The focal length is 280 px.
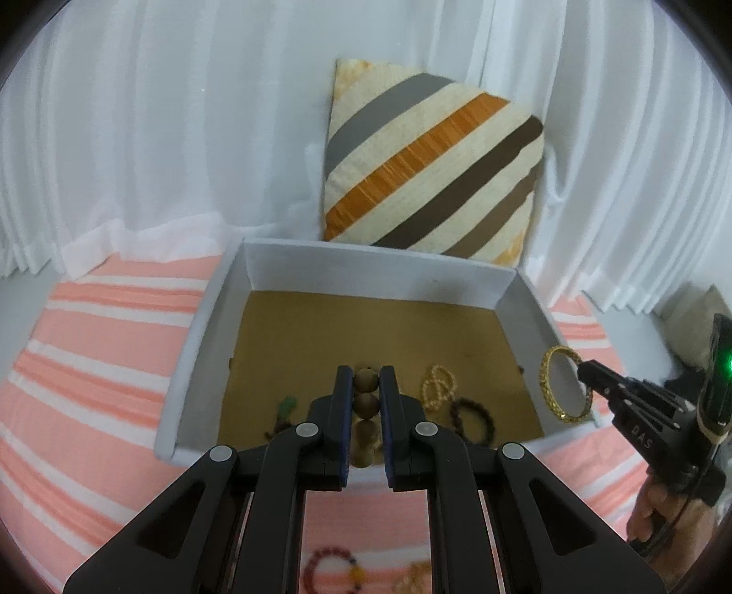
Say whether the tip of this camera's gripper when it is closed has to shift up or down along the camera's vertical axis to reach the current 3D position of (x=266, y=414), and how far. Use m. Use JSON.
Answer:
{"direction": "down", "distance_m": 0.096}

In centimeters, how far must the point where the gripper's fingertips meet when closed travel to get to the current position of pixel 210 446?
22.7

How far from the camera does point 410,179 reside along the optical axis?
36.7 centimetres

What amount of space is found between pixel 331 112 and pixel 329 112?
1.0cm

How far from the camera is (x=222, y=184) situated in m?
0.378

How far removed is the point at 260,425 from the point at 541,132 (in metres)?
0.634

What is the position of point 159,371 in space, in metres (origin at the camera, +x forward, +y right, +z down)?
(0.299, -0.274, 0.093)

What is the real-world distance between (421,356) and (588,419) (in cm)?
25.9

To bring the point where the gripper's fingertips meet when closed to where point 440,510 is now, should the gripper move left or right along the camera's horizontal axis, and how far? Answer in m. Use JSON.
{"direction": "right", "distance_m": 0.017}

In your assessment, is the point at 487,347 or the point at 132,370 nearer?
the point at 132,370

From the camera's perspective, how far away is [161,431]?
0.170m

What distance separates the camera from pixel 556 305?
1.860 ft

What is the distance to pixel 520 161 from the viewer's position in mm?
383

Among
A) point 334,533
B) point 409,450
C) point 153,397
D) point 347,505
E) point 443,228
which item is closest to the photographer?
point 409,450

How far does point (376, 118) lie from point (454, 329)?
0.348m

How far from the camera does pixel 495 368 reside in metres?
0.404

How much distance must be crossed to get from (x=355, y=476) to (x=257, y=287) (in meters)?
0.335

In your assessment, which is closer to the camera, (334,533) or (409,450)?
(409,450)

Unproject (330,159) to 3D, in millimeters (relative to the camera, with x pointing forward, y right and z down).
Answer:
(374, -49, -210)

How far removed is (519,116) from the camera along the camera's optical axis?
34.6 centimetres

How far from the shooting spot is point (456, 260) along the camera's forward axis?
42.8 centimetres

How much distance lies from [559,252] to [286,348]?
0.562 m

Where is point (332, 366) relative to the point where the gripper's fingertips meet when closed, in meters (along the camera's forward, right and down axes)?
(0.232, -0.040, 0.049)

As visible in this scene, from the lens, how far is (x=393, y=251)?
41.0 centimetres

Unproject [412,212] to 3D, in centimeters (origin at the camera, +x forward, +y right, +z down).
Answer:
(38.8, 7.1, -13.0)

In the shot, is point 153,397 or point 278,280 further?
point 278,280

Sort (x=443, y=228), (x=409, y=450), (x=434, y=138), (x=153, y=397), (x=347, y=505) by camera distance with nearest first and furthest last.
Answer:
1. (x=409, y=450)
2. (x=347, y=505)
3. (x=153, y=397)
4. (x=434, y=138)
5. (x=443, y=228)
